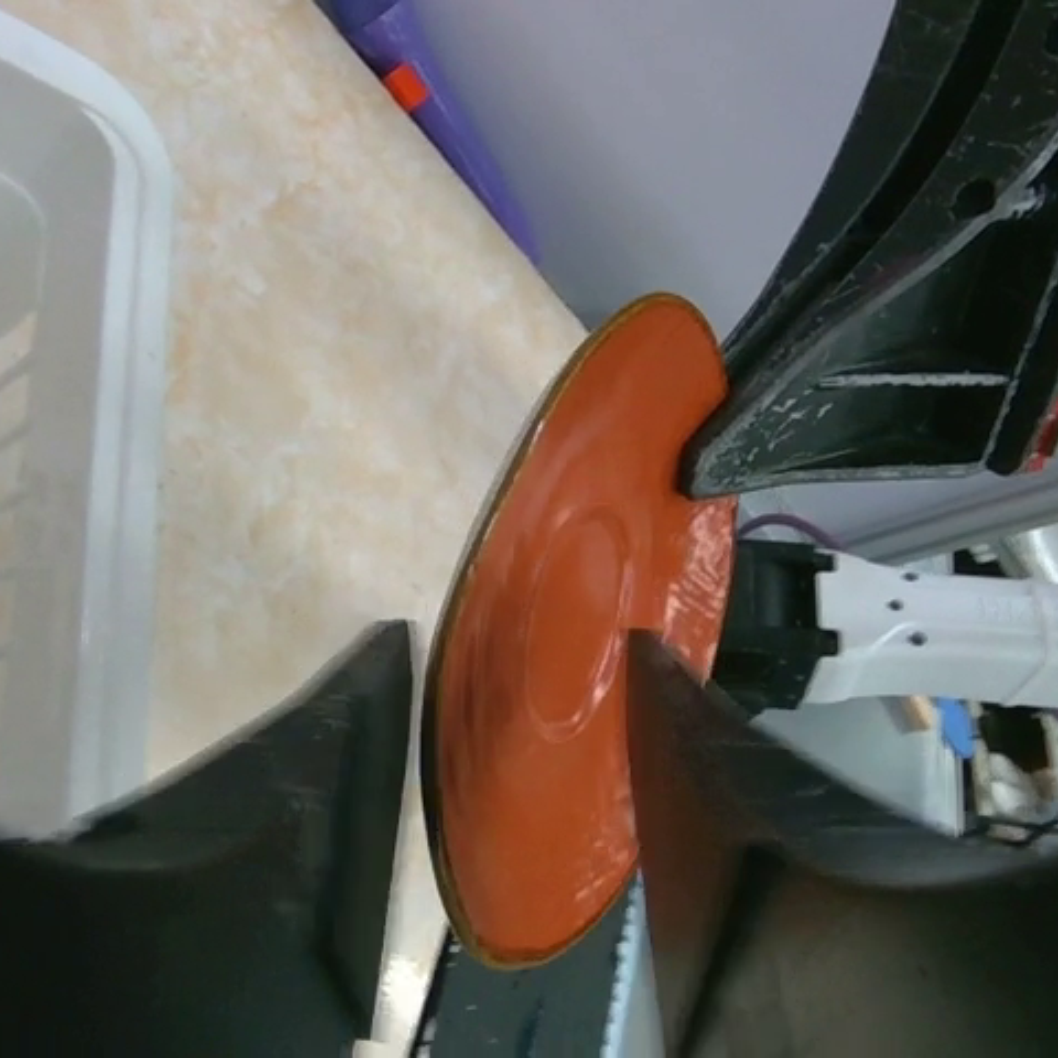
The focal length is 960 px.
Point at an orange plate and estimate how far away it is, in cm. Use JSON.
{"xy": [596, 560], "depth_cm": 17.5}
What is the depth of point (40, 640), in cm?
22.0
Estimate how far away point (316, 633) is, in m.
0.439
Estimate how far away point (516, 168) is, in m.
0.694
